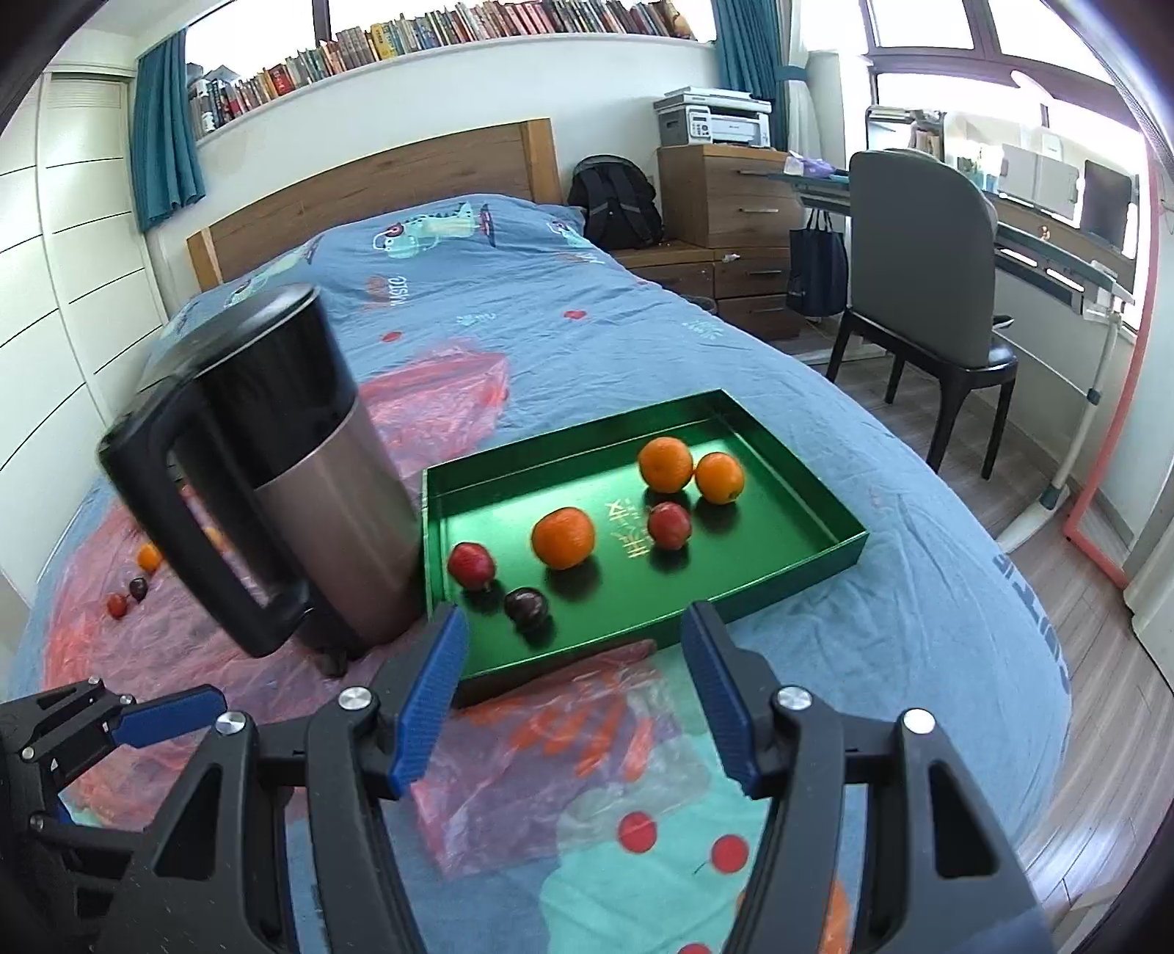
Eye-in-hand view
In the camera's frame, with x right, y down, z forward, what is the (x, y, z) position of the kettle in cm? (-15.6, -4.3, 17.8)
